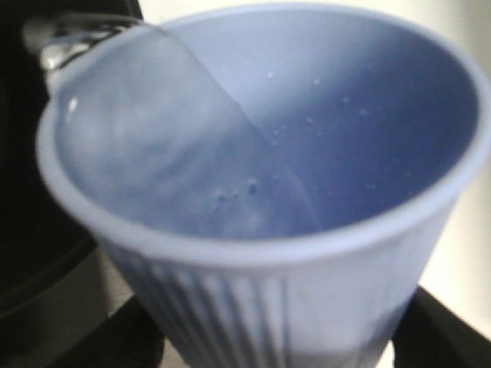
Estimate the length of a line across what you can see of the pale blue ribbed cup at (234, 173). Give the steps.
Real size: about 8.2 cm
Edges: (54, 79), (421, 271)
Size in the image = sqrt((421 - 54)^2 + (271 - 79)^2) = 414 px
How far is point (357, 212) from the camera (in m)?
0.128
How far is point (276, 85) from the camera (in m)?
0.118
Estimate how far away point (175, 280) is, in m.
0.064
